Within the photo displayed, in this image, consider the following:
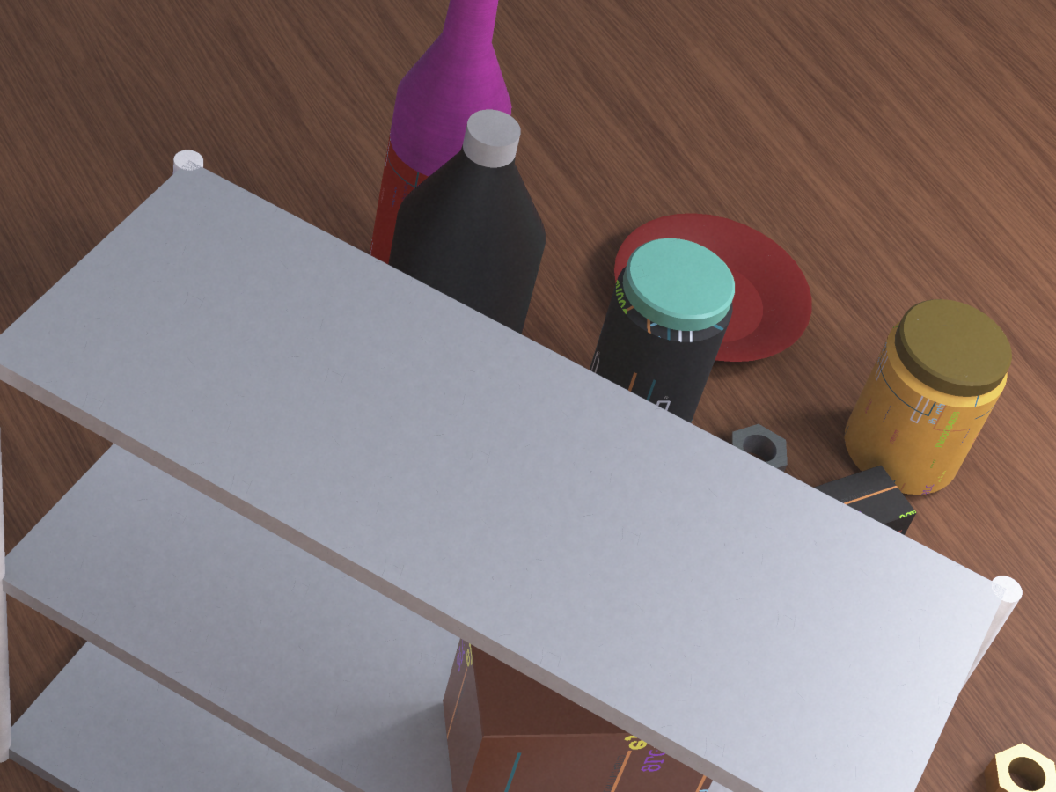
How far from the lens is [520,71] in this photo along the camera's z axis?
5.264ft

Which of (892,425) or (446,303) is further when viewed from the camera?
(892,425)

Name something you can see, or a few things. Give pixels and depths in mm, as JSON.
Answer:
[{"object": "jar", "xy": [666, 324], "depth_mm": 1246}]

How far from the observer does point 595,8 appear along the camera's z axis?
1.677 meters

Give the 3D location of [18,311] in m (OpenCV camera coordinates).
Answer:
(-0.350, -0.058, 1.342)

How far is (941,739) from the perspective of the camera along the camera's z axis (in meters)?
1.249

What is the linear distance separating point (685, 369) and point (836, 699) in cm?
47.0

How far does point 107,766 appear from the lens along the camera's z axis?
1.121 meters

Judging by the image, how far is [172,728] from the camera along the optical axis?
3.753 ft

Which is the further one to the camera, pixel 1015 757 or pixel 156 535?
pixel 1015 757

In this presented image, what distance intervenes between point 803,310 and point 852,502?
7.71 inches

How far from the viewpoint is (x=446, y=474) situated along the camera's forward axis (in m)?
0.870

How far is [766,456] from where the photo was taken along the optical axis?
4.508ft

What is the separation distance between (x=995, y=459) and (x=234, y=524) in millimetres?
623

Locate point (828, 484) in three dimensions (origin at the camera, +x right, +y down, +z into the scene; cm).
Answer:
(20.3, 6.0, 132.0)

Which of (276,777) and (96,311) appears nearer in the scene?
(96,311)

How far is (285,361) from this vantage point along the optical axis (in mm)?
896

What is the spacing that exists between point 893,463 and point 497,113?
42.9 cm
